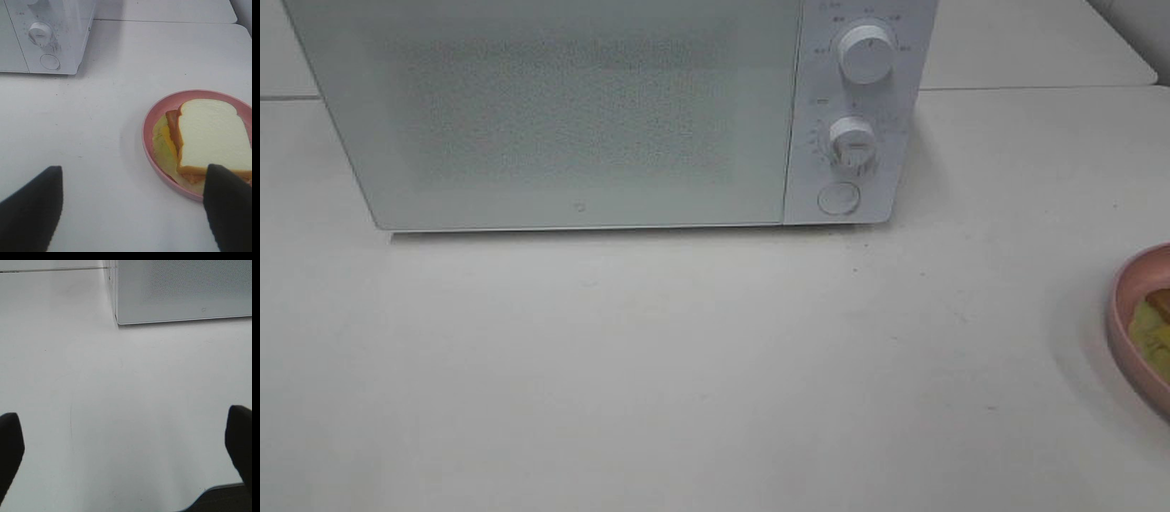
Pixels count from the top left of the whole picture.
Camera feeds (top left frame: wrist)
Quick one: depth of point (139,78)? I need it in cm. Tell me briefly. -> Point (139,78) sits 53.8 cm from the camera.
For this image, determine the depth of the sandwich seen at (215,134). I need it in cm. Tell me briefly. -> The z-distance from the camera to the sandwich seen at (215,134) is 38.2 cm.
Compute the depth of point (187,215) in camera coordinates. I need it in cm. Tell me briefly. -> Point (187,215) appears at a camera distance of 35.8 cm.
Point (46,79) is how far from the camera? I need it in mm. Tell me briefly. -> The camera is separated from point (46,79) by 537 mm.
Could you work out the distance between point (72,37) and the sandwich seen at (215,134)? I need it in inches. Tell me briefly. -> Point (72,37) and the sandwich seen at (215,134) sit about 11.7 in from each other.
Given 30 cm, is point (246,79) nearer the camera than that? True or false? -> false
